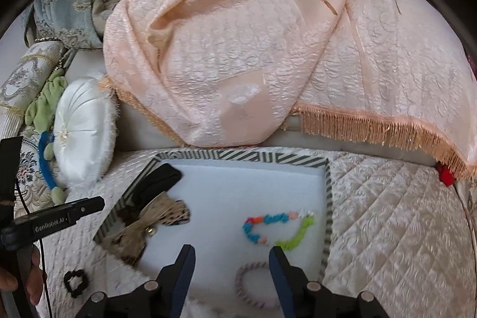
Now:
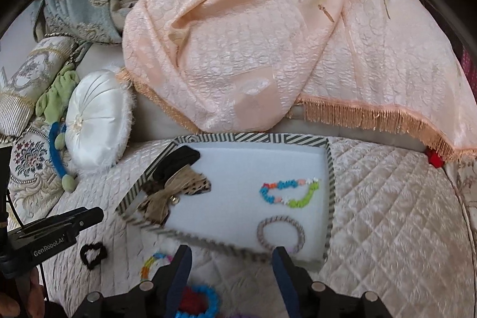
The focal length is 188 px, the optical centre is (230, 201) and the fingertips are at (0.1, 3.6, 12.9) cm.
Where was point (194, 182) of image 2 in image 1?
[171, 212]
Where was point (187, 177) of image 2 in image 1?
[163, 206]
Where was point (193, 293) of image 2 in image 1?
out of view
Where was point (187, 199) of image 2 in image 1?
[164, 231]
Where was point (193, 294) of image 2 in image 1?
out of view
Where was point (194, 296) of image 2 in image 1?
out of view
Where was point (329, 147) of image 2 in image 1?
[329, 168]
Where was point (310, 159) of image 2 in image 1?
[305, 185]
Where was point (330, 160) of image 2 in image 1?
[328, 184]
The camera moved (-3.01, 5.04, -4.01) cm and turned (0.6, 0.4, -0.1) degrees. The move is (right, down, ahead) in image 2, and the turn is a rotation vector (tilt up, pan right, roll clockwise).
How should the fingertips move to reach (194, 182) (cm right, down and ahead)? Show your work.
In image 1: (171, 212)
Lens distortion: small
Without the rotation = (171, 212) rotated by (-0.6, -0.4, 0.1) degrees = (169, 214)
Disparity in y = 214 - 182 = 32 px
Pixels from centre = 214 - 201 = 13 px
Depth = (focal length * move down - pixels from centre * move ahead) / disparity = (188 * 5.04 - 13 * (-4.01)) / 32 = (947.52 - (-52.13)) / 32 = 999.65 / 32 = 31.2 cm
Right of the camera: about -6.2 cm
Down from the camera: about -3.2 cm
From the fingertips = (right, down, depth) - fingertips = (-6.2, -3.2, 31.2) - (0.1, 3.6, 12.9) = (-6.3, -6.8, 18.3) cm
Between the fingers? no
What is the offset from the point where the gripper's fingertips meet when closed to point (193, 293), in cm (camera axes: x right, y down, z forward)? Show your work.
In image 1: out of view, so can't triangulate
Depth: about 17.9 cm
Right of the camera: about -3.9 cm
Down from the camera: about 9.8 cm
From the fingertips = (right, down, depth) - fingertips = (-3.9, 9.8, 17.9) - (0.1, 3.6, 12.9) = (-4.0, 6.2, 5.0) cm
Between the fingers? no
